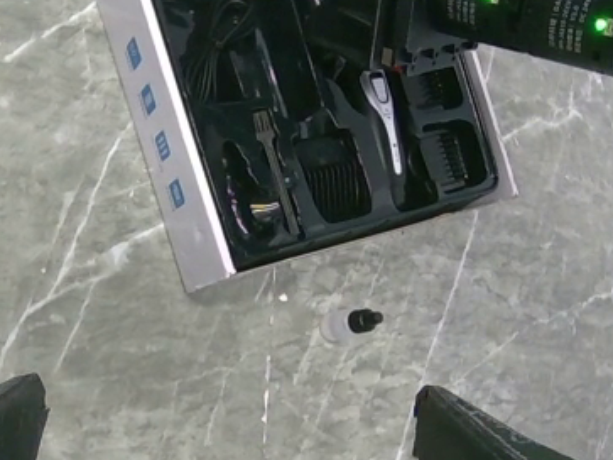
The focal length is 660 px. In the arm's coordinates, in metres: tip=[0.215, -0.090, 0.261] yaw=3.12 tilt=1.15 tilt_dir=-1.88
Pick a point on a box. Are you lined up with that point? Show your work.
Box: at (330, 173)
Going straight down, the gripper lands at: (4, 420)
Error right in the image ≈ 0.183 m
Error up in the image ≈ 0.165 m
Image right, in the arm's axes = (cos(yaw), sin(yaw)) = (cos(3.12), sin(3.12)) = (-1.000, 0.022)
Image up, in the arm's axes = (-sin(yaw), cos(yaw)) = (-0.022, -1.000)
Move = error right * image right + error up * image up = 0.183 * (-1.000, 0.022) + 0.165 * (-0.022, -1.000) = (-0.187, -0.161) m
New position = tip + move = (0.215, -0.090) + (-0.187, -0.161) = (0.028, -0.251) m
Distance to move = sqrt((-0.187)^2 + (-0.161)^2) = 0.247 m
Lined up (within 0.02 m)? 0.247 >= 0.02, so no
